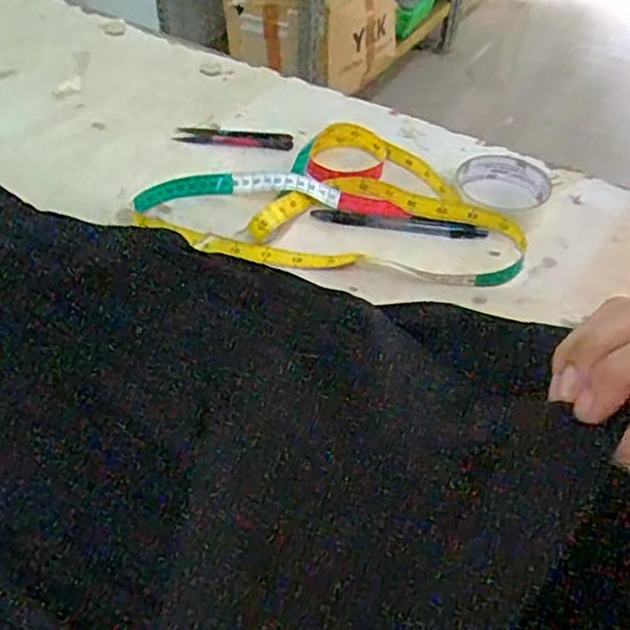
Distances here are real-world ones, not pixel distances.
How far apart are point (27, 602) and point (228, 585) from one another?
102 mm

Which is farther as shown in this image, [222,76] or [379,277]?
[222,76]

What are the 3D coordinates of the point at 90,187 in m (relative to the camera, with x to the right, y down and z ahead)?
(-0.200, -0.113, 0.590)

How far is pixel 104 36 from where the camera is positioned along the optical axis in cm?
78.8

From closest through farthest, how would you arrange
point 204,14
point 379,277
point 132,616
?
point 132,616 → point 379,277 → point 204,14

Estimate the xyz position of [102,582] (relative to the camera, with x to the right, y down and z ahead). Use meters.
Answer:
(-0.112, 0.141, 0.350)

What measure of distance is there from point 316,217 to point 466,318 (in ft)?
0.665

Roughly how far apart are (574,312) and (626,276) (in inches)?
2.49

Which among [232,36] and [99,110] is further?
[232,36]

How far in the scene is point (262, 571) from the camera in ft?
1.190

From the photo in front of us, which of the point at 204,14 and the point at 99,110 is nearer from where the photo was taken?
the point at 99,110

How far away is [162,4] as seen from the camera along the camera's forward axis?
6.202 feet

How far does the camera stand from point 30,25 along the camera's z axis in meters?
0.799

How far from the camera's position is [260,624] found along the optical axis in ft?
1.149

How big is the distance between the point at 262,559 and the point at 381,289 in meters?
0.228

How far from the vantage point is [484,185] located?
1.981 ft

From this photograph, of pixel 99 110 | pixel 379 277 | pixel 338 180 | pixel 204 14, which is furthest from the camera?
pixel 204 14

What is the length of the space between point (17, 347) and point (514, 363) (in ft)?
0.946

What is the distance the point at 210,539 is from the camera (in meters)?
0.367

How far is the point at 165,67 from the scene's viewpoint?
2.426 feet

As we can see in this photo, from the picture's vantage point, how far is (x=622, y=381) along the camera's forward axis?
220mm

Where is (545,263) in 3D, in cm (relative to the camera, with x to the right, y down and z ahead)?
(18.3, -4.1, 52.6)

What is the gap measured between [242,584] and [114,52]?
62.9cm
